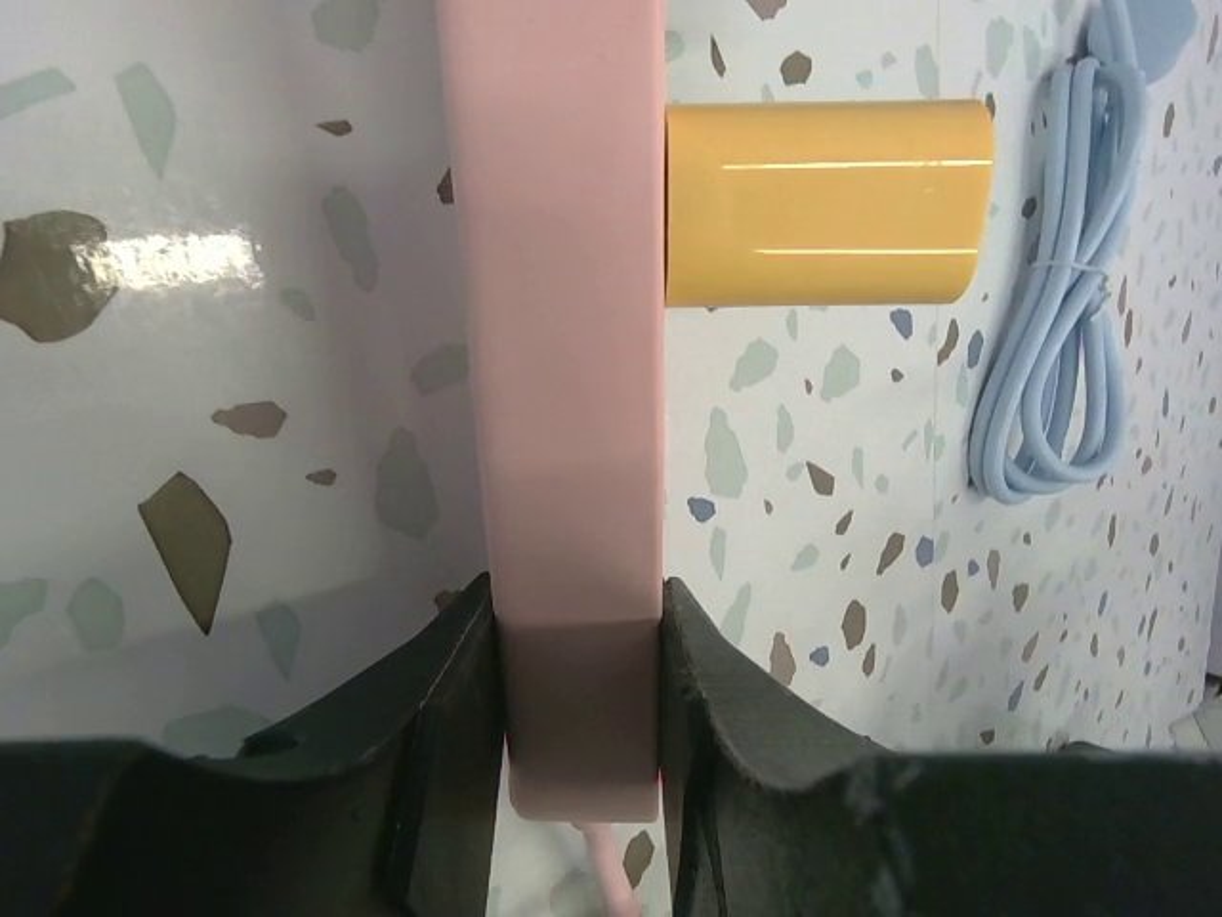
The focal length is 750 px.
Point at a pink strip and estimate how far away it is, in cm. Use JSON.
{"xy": [554, 81], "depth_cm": 9.0}
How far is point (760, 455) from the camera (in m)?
0.213
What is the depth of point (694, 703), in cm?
8.8
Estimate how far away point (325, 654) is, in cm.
13.9
